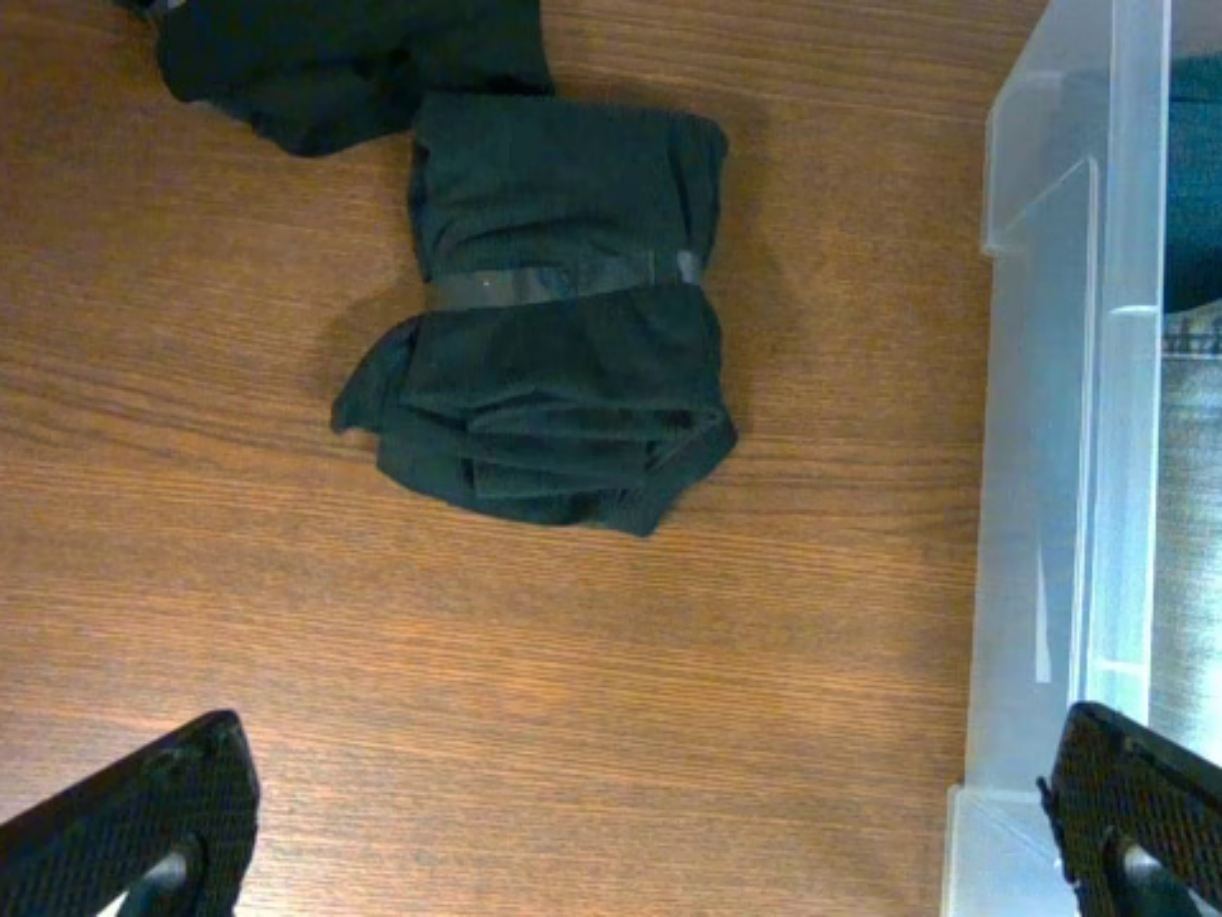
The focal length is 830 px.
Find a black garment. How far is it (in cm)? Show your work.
Location: (322, 67)
Opposite edges: (164, 77), (548, 77)
Apparent span = 548 − 164 = 384 px
True span ≈ 13.6 cm
Depth = focal length × true span ÷ apparent span = 830 × 13.6 ÷ 384 = 29.4 cm
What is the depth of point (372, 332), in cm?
32.8
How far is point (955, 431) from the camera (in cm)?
32.4
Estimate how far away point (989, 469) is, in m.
0.32
